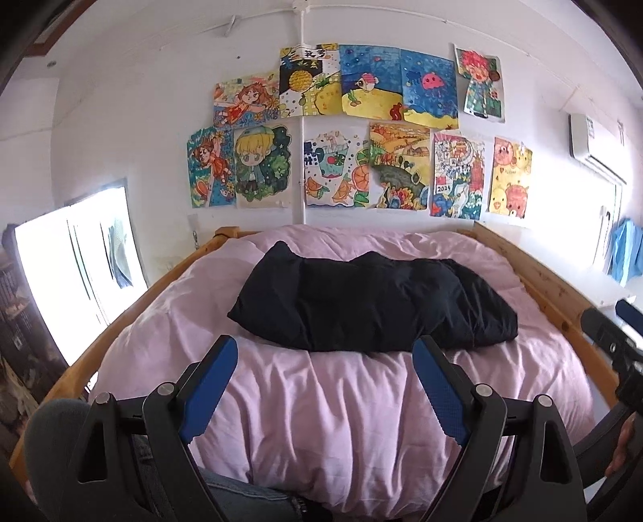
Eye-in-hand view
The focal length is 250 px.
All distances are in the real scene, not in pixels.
The direct distance between the spot at column 251, row 354 and the spot at column 188, row 239 works out to 0.938 m.
In the real scene, the spot at column 323, row 399 and the spot at column 525, row 241 are separated by 0.924 m, point to point.
Looking at the spot at column 323, row 399 and the spot at column 335, row 290, the camera sits closer to the spot at column 323, row 399.
Seen from the camera, the spot at column 251, row 354 lies at a depth of 0.347 m.
A straight line from the spot at column 335, row 290 to the spot at column 329, row 221 would be 0.640 m long.
The spot at column 329, row 221 appears at a camera distance of 1.015 m.
The spot at column 188, row 239 is at a depth of 1.059 m.
The spot at column 390, row 384 appears at a camera distance of 0.315 m.
